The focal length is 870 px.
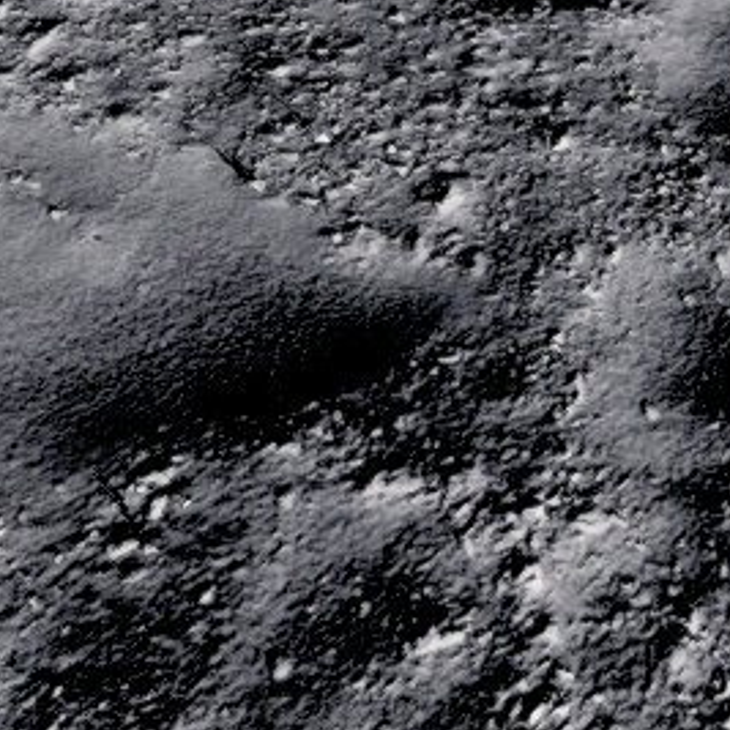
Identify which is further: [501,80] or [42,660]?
[501,80]

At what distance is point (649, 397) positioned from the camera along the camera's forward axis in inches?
105

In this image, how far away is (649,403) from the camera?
266 cm

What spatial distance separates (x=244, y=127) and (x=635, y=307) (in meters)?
1.47

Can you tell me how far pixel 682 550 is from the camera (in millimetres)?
2400

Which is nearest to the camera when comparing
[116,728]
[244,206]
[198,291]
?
[116,728]

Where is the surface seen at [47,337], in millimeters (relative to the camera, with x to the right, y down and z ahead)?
(-908, -80, 2465)

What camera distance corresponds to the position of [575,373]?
2.68m

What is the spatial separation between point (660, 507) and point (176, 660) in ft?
4.46

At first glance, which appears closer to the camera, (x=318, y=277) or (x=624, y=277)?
(x=318, y=277)

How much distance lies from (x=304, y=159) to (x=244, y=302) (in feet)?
2.18

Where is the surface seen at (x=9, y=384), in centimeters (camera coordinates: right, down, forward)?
(-98, 5, 237)

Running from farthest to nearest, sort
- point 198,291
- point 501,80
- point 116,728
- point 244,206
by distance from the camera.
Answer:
point 501,80 → point 244,206 → point 198,291 → point 116,728

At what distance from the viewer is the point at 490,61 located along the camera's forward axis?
3488mm

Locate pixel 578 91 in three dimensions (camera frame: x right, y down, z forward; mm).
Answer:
(835, -1080, 3460)

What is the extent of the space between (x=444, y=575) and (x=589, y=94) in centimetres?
211

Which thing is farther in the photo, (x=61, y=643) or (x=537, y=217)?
(x=537, y=217)

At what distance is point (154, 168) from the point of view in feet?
9.50

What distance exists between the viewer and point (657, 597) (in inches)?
91.3

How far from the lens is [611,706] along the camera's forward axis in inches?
84.6

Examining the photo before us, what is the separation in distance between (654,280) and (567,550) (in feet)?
3.50

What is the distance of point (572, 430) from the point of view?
2.56 metres

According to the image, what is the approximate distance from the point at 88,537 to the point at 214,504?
32cm
